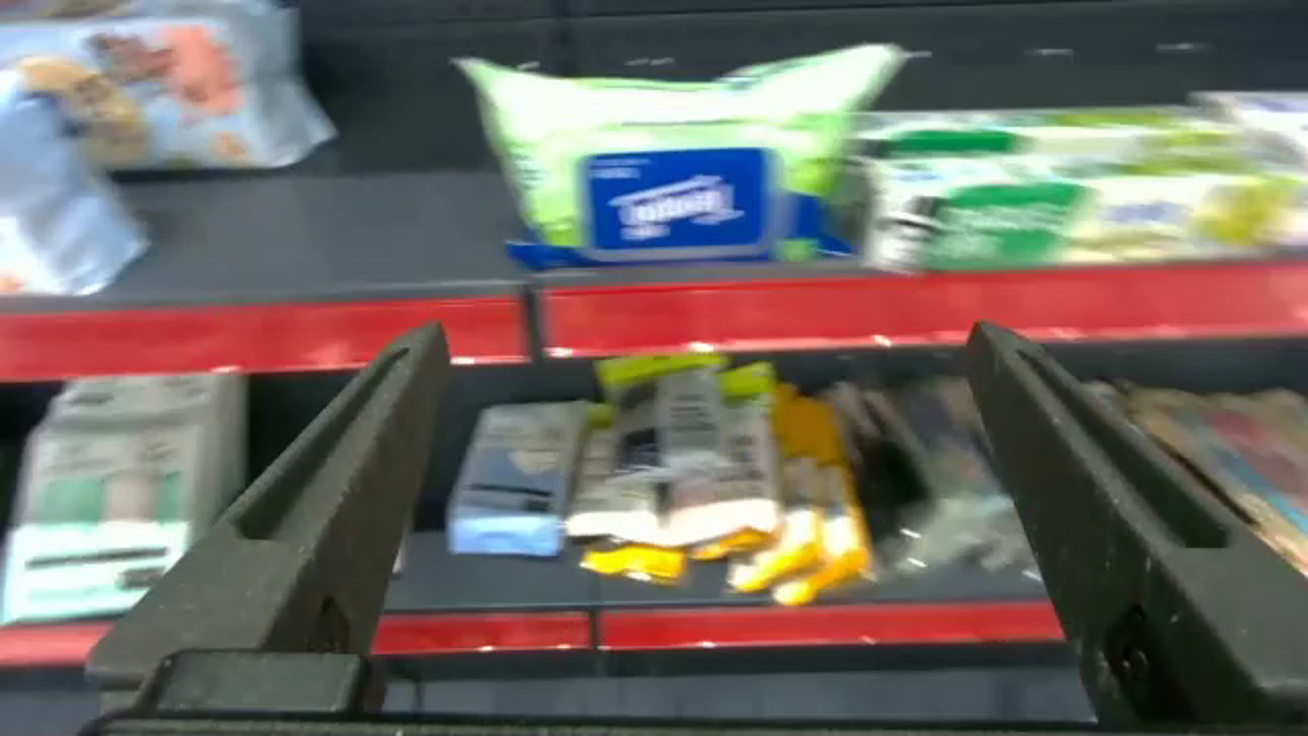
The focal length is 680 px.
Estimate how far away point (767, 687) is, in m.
0.972
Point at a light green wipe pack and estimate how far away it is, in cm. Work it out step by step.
Position in the image: (665, 172)
Endpoints: (680, 85), (686, 258)
Size in the image = √((686 - 680)² + (258 - 85)²) = 173 px
Actual size ≈ 8.8 cm
Depth = focal length × actual size / size in the image = 680 × 8.8 / 173 = 34.6 cm
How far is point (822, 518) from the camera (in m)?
0.676
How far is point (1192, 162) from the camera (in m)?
0.359
